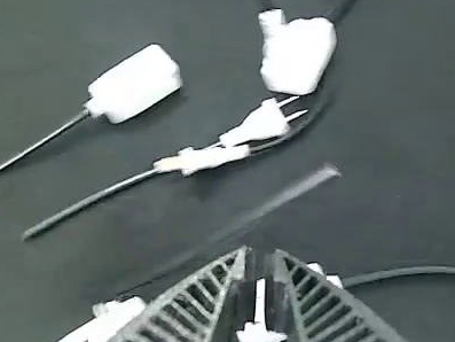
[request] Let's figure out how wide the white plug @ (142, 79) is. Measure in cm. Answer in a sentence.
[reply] Measured across, the white plug @ (142, 79) comes to 3.1 cm.
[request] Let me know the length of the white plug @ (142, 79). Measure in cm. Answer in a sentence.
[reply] The estimate for the length of the white plug @ (142, 79) is 6.1 cm.
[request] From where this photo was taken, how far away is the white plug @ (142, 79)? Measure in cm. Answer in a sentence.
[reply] The white plug @ (142, 79) appears at a camera distance of 32.7 cm.
